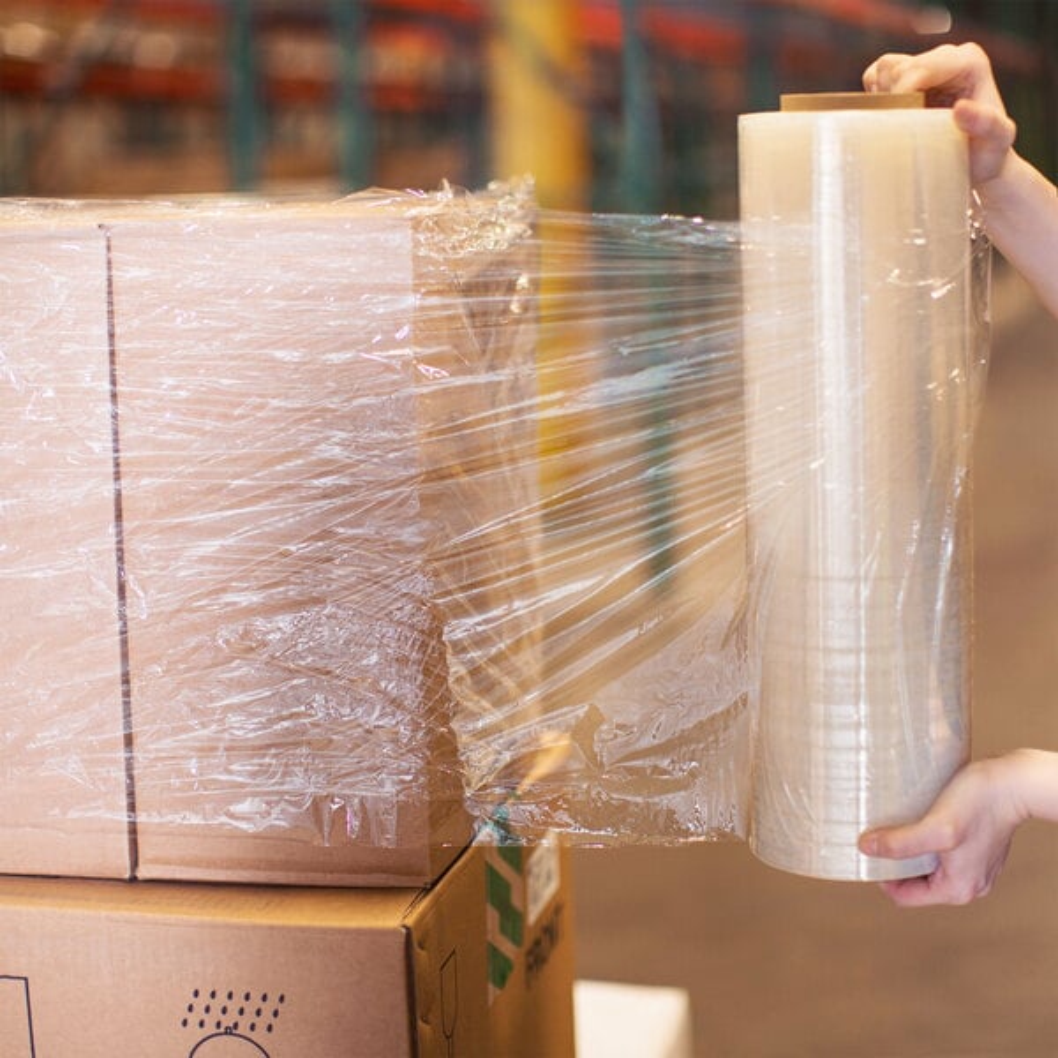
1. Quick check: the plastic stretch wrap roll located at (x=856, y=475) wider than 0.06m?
Yes
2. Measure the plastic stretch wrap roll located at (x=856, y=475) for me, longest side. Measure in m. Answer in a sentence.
At full length, the plastic stretch wrap roll located at (x=856, y=475) measures close to 0.46m.
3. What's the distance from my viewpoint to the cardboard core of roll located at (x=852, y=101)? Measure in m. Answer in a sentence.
The camera's distance to the cardboard core of roll located at (x=852, y=101) comes out to 1.40m.
